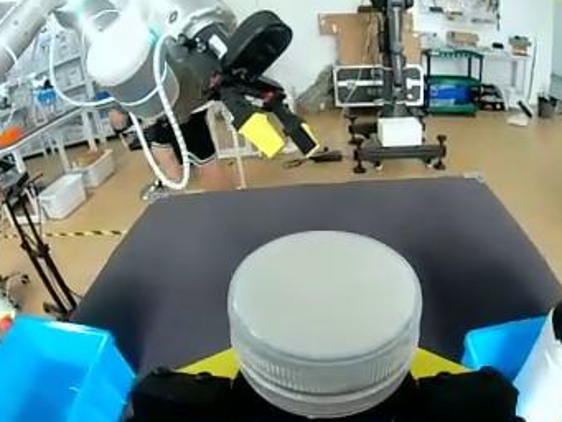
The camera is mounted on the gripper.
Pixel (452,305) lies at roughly 364 millimetres from the camera.
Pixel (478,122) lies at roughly 3114 millimetres from the camera.
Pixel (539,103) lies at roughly 3151 millimetres from the camera.
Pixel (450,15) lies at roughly 3347 millimetres from the camera.
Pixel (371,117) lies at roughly 3008 millimetres from the camera.
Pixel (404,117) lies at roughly 2325 millimetres from the camera.
